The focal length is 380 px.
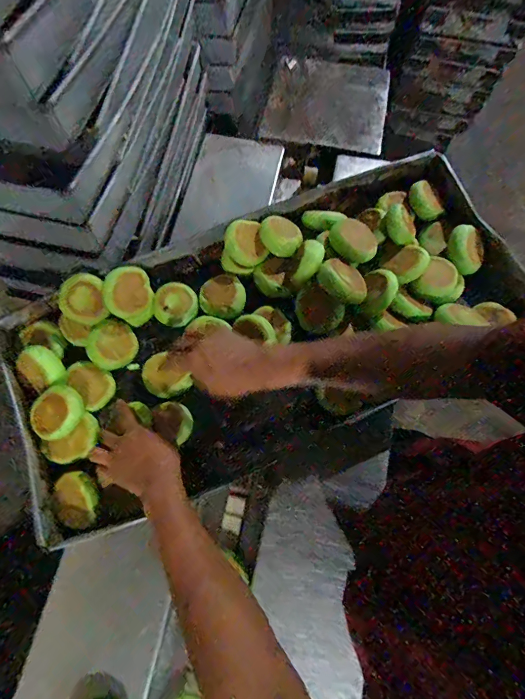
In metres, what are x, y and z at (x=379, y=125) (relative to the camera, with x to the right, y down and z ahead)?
(0.239, -0.459, 0.785)

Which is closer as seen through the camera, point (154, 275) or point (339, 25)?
point (154, 275)

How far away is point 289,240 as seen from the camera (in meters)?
0.613

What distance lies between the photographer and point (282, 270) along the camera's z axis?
618 millimetres

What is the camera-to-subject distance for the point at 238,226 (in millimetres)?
638

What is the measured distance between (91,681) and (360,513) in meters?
0.411

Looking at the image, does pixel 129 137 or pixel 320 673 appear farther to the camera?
pixel 129 137

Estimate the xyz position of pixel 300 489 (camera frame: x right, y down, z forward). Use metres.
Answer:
(0.058, 0.212, 0.577)

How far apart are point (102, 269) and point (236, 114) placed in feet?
1.845

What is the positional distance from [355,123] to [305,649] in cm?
91.9

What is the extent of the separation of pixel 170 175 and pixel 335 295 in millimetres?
424

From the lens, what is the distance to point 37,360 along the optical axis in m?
0.567

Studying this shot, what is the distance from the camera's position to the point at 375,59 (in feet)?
3.956

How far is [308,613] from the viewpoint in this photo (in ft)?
1.734

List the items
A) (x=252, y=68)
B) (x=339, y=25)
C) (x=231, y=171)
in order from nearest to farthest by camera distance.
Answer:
(x=231, y=171) < (x=252, y=68) < (x=339, y=25)

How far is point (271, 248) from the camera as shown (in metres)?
0.619

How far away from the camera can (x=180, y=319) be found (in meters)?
0.630

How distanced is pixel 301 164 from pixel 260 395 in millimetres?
493

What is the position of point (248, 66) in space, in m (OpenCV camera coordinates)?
(-0.031, -0.640, 0.867)

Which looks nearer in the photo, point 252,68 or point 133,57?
point 133,57

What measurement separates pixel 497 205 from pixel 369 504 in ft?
1.652

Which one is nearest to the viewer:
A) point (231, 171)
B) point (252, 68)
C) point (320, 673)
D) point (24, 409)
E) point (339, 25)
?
point (320, 673)

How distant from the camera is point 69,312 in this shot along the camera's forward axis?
0.598m
